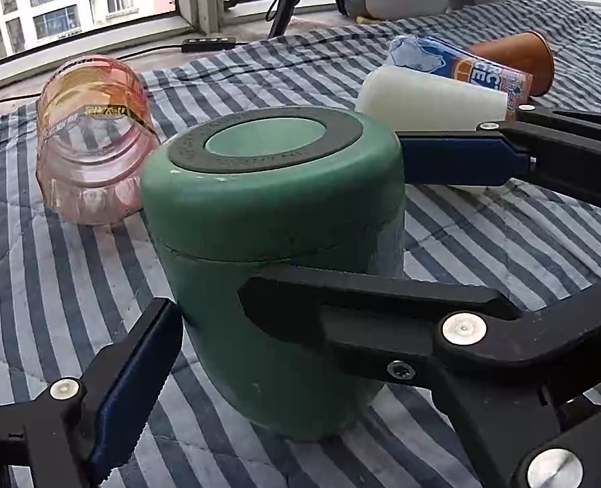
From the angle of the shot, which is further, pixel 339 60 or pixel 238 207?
pixel 339 60

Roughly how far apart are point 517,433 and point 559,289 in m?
0.207

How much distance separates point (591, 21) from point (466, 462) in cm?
76.7

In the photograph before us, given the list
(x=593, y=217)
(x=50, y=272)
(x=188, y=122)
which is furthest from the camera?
(x=188, y=122)

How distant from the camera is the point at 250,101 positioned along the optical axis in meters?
0.347

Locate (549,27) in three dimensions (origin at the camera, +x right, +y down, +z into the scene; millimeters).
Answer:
(405, -338, 514)

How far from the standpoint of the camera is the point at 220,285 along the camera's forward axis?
0.330 feet

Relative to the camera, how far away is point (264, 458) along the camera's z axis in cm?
15.7

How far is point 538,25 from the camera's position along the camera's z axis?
0.520 meters

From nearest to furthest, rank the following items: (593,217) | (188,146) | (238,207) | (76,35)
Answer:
(238,207) < (188,146) < (593,217) < (76,35)

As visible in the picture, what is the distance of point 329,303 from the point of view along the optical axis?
82mm

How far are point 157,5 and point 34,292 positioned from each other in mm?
460

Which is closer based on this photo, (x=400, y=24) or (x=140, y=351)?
(x=140, y=351)

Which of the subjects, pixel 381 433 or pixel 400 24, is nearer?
pixel 381 433

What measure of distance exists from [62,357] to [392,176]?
7.17 inches

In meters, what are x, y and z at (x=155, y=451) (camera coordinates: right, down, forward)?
(-0.062, 0.091, 0.155)

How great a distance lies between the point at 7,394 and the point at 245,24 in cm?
52.5

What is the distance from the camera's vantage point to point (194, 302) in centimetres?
10.9

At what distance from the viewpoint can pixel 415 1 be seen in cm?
51.3

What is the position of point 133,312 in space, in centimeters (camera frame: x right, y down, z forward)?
(-8.7, 3.8, 20.4)

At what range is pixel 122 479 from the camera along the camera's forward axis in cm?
14.5

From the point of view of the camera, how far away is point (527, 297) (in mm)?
209

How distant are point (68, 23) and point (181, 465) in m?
0.549
